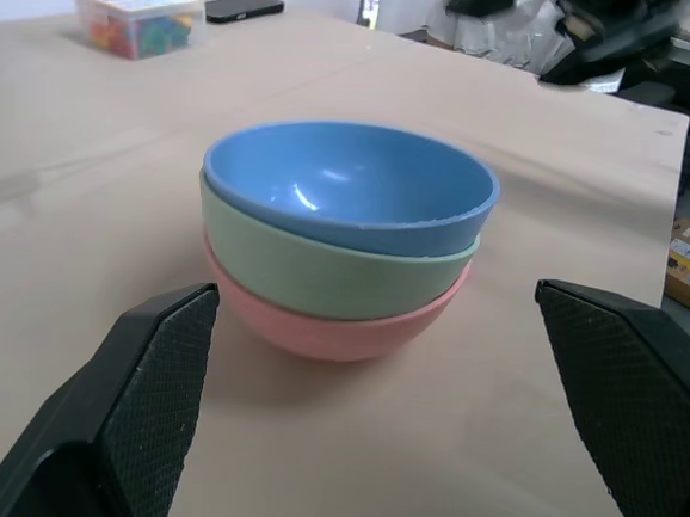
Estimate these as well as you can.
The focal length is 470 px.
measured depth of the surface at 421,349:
9.9 in
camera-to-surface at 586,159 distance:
18.7 in
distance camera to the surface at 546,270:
12.6 in
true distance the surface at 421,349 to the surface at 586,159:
13.1 in
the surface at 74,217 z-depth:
12.2 in
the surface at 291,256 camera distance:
6.7 in
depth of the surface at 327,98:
20.6 in
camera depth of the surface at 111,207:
12.7 in
